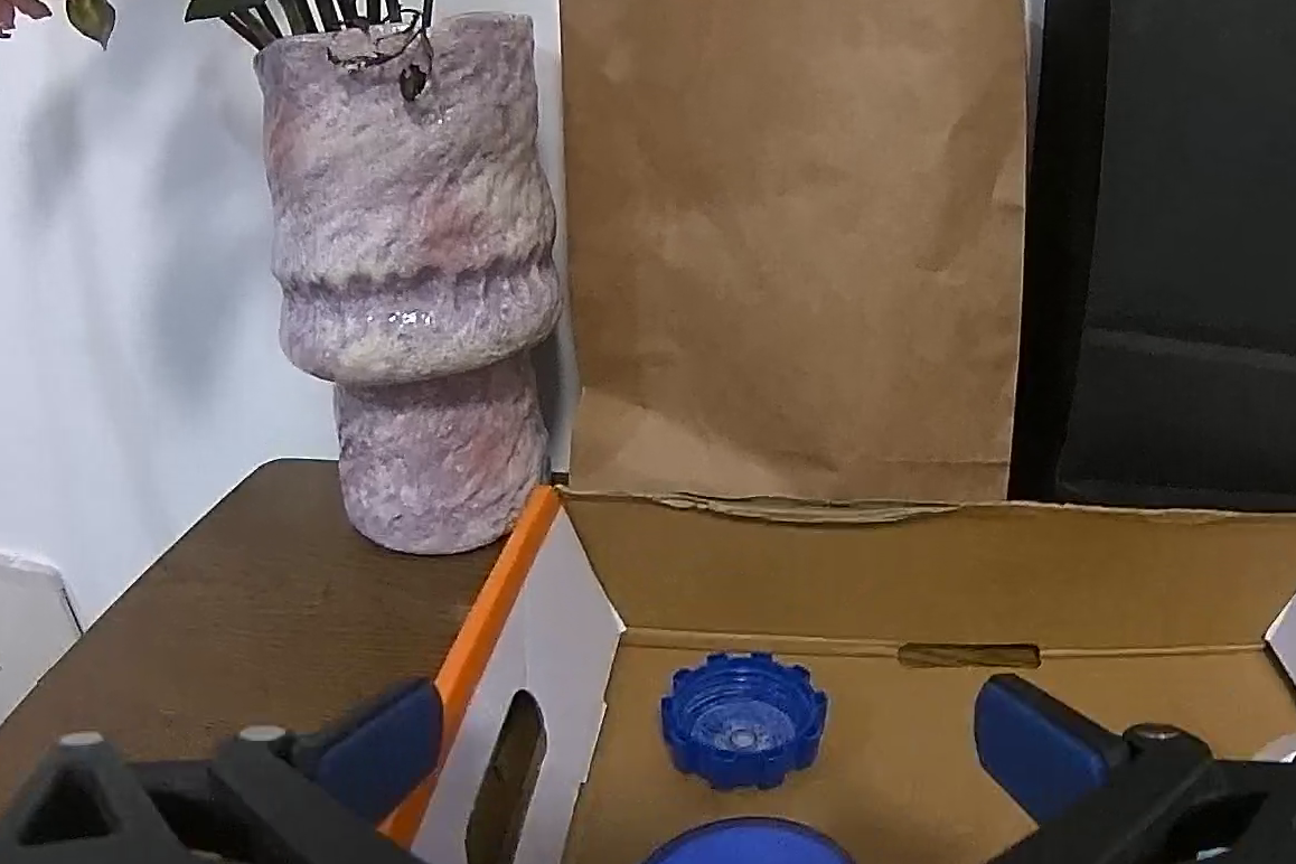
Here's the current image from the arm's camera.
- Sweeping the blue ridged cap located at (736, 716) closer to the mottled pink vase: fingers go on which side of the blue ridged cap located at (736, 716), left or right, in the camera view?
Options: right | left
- right
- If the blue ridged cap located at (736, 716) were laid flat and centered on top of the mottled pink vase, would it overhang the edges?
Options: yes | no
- no
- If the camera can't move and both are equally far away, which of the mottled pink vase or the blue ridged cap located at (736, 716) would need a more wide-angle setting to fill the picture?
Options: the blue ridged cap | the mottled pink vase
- the mottled pink vase
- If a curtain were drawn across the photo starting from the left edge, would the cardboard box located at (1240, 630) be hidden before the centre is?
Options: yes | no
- no
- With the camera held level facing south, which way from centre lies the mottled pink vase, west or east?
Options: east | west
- east
